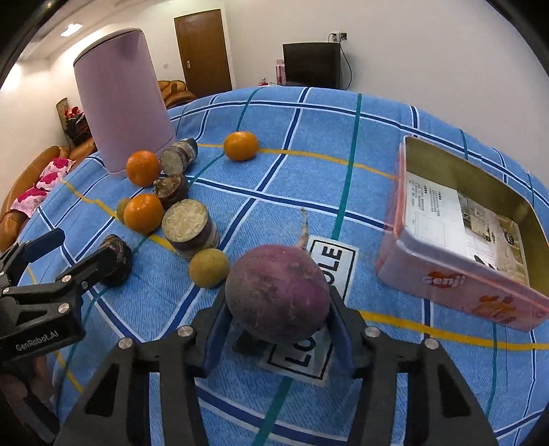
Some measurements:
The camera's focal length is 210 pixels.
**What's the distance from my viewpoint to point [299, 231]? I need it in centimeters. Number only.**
15.9

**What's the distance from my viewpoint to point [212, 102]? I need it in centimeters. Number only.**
29.3

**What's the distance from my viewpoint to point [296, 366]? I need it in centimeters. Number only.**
9.9

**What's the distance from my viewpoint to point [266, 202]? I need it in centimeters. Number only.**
18.4

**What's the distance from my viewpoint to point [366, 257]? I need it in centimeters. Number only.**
14.2

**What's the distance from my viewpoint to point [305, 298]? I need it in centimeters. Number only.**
8.3

